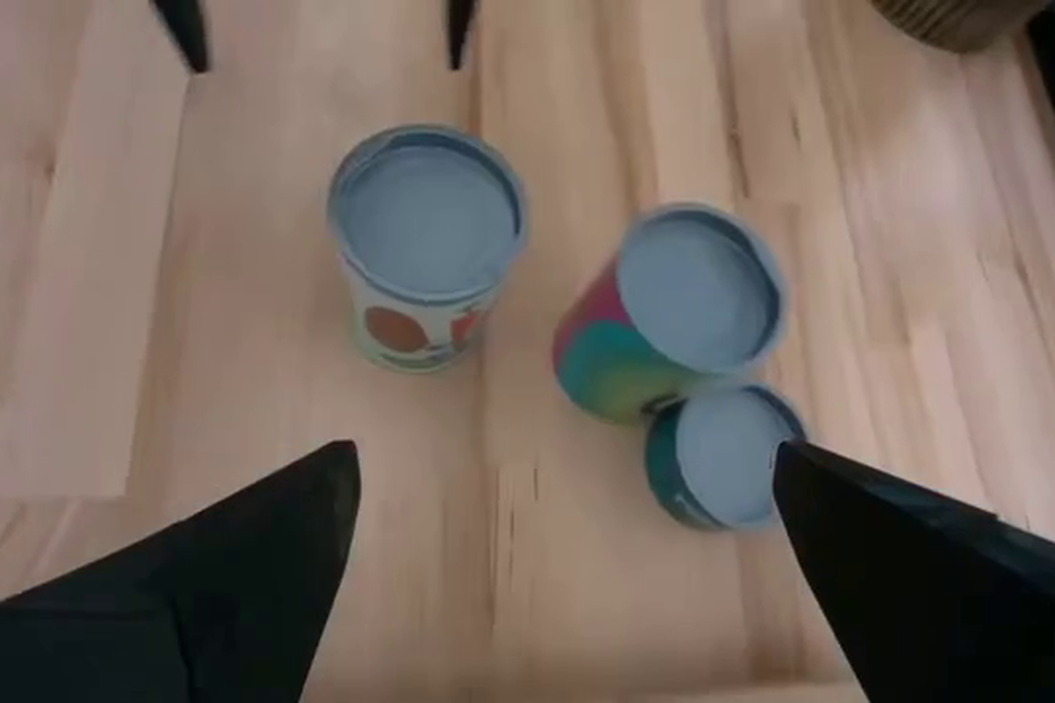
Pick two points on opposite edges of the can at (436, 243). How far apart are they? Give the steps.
Real span ≈ 6.2 cm
Opposite edges: (342, 265), (525, 224)
Apparent span = sqrt((525 - 342)^2 + (265 - 224)^2) = 188 px
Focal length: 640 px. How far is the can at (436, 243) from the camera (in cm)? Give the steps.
Distance = focal length * real span / apparent span = 640 * 6.2 / 188 = 21.1 cm
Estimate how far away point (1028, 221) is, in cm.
38.6
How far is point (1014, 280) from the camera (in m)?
0.370
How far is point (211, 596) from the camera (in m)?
0.063
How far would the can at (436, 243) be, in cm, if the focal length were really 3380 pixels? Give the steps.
Distance = focal length * real span / apparent span = 3380 * 6.2 / 188 = 111.5 cm
